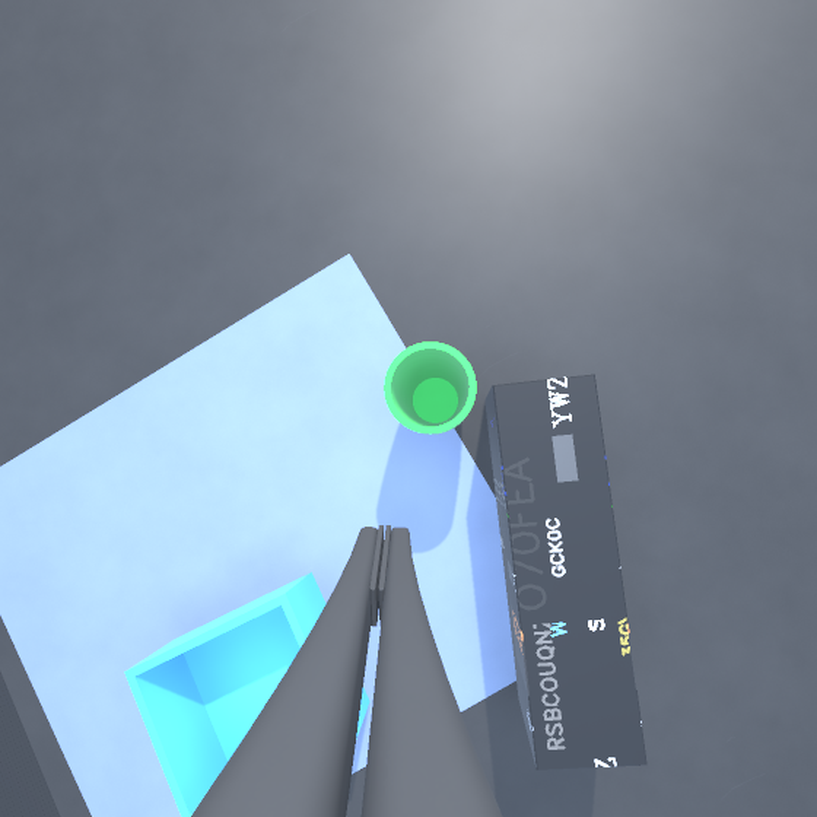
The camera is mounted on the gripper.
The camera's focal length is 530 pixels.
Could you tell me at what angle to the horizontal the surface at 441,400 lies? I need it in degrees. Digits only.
0
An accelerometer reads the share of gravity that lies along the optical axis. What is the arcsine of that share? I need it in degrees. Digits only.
83
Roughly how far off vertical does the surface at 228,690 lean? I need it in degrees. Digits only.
90
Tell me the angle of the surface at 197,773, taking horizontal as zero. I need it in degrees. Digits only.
90
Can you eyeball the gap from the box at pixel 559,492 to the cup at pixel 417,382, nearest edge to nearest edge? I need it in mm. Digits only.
8
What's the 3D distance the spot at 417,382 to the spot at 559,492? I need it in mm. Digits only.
121
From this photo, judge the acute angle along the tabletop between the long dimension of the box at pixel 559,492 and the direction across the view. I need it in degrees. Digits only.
84
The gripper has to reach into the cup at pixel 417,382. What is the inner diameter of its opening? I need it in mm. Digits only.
42
